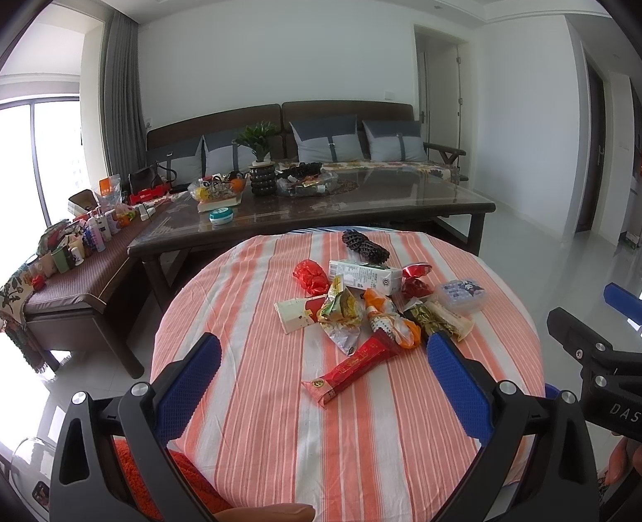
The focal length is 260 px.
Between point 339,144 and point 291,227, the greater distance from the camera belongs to point 339,144.
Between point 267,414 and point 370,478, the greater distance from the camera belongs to point 267,414.
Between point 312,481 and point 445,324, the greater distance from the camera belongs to point 445,324.
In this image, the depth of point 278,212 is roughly 75.9 centimetres.
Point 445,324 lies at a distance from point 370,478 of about 23.7 centimetres.
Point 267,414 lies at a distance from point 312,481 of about 9.5 centimetres.
